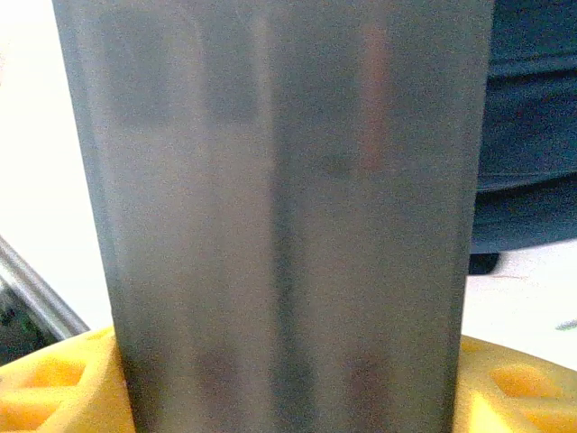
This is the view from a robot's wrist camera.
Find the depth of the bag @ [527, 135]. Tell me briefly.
Around 17.1 cm.
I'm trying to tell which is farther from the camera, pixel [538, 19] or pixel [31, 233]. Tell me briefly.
Farther: pixel [31, 233]
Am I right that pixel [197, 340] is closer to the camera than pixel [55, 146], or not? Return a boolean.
true
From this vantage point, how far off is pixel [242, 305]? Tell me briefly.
Close to 6.1 cm.
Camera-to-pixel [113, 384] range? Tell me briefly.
Around 6.6 cm.
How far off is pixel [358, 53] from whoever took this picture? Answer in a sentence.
I'd estimate 5.0 cm.
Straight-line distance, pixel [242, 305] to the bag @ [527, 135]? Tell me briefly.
About 17.6 cm, straight-line.
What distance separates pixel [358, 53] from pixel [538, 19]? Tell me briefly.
approx 16.2 cm
